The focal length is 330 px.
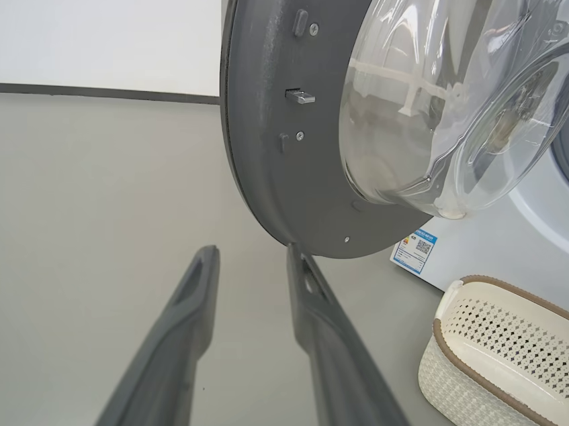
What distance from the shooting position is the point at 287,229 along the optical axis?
0.318 meters

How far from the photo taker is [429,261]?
708mm

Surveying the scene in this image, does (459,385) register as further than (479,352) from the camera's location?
No

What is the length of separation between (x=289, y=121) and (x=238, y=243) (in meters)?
0.563

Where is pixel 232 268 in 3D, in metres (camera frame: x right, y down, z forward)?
(-0.115, 0.120, 0.715)

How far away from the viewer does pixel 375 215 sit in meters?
0.407

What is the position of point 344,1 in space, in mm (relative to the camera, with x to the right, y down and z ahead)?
(41, -144, 217)

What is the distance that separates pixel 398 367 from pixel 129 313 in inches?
18.78

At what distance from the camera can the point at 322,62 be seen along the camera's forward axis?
23.4 centimetres

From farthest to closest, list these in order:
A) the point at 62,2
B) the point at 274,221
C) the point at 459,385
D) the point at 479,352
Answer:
the point at 62,2 > the point at 479,352 > the point at 459,385 > the point at 274,221

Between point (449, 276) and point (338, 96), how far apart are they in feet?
1.840

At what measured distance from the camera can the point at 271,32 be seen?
19.8 centimetres

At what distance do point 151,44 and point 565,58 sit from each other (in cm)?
135.0

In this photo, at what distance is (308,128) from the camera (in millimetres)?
260

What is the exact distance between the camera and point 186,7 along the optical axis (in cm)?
120.2

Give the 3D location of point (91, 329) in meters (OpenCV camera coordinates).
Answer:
(-0.326, 0.197, 0.535)

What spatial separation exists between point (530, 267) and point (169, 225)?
0.722 metres

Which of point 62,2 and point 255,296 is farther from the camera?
point 62,2

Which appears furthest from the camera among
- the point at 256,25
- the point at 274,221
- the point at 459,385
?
the point at 459,385

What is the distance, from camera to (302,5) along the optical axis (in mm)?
199

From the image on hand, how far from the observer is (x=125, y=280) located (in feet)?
2.091

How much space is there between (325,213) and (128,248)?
1.764 feet

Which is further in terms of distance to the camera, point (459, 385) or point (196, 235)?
point (196, 235)
